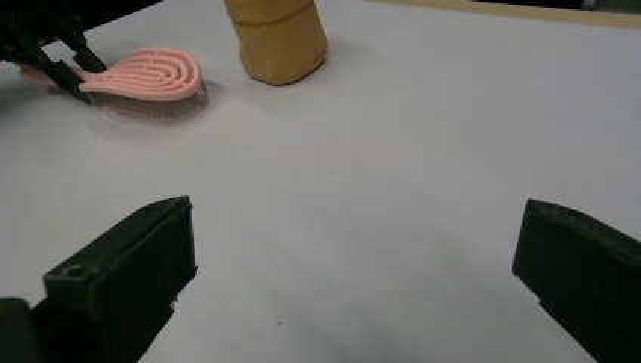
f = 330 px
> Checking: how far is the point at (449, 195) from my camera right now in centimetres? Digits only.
19.0
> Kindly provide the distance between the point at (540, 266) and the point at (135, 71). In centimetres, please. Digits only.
33.8
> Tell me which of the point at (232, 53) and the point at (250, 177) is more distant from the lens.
point at (232, 53)
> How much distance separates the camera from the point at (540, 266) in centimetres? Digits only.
8.2
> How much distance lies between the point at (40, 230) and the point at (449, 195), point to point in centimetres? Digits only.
26.4
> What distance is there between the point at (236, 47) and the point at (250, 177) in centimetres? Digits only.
23.3
